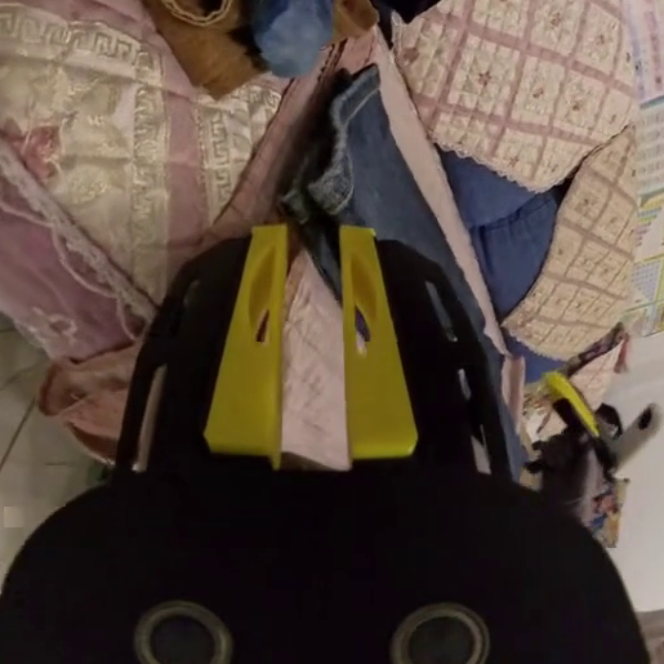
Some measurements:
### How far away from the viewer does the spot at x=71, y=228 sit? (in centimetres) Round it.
19 centimetres, roughly.

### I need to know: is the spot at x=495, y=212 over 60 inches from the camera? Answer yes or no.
No.

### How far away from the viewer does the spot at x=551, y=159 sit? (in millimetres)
1091 millimetres from the camera.

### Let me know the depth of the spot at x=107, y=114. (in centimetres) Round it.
It's roughly 18 centimetres from the lens.

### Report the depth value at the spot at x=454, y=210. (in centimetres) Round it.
That's 116 centimetres.

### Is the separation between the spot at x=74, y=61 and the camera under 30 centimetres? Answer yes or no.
Yes.

